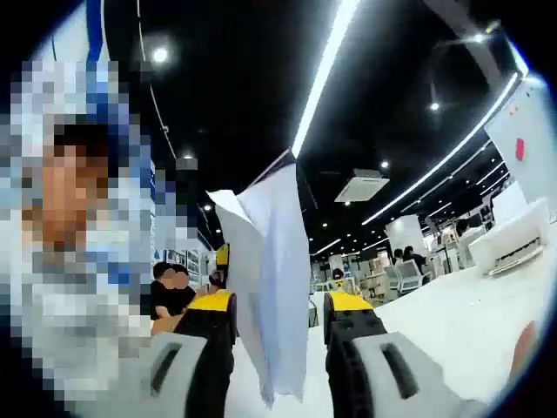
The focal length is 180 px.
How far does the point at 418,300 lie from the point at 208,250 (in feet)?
17.621

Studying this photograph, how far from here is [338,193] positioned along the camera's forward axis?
3637mm

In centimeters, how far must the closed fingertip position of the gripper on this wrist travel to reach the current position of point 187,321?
8.1

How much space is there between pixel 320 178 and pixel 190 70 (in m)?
2.919

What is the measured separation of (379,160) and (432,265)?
88.42 inches

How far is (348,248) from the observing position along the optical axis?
214.87 inches

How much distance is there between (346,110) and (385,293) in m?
4.016

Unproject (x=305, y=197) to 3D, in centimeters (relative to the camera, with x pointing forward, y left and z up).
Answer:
(88.6, -12.4, 7.1)

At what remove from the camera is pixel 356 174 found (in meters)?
3.104

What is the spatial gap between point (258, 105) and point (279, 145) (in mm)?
784

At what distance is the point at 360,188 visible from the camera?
3.395 metres

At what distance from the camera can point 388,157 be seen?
9.883ft

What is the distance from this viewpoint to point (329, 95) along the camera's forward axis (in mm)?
1939

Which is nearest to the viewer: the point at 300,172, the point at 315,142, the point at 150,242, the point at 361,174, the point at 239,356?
the point at 239,356

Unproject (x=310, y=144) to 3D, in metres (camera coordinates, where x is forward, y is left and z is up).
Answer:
(2.708, -0.479, 1.060)

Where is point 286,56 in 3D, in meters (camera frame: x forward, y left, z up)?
(1.426, -0.076, 1.657)

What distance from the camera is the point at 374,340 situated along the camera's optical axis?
0.049 metres

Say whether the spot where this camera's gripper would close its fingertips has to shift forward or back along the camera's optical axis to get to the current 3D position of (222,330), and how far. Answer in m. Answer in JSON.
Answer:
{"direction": "back", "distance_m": 0.062}

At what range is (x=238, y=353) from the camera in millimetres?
368

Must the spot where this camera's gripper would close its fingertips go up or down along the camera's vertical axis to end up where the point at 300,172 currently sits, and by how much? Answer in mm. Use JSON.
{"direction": "up", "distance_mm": 252}

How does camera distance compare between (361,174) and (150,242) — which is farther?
(361,174)

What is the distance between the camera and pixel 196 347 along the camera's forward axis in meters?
0.050

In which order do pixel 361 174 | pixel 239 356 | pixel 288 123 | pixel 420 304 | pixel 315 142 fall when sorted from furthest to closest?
1. pixel 361 174
2. pixel 315 142
3. pixel 288 123
4. pixel 420 304
5. pixel 239 356

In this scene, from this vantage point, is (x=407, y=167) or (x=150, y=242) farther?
(x=407, y=167)

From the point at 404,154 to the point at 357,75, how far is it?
2.073m

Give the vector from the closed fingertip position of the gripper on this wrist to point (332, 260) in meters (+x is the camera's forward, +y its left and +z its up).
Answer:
(5.261, -1.613, -1.466)

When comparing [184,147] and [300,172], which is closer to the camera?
[300,172]
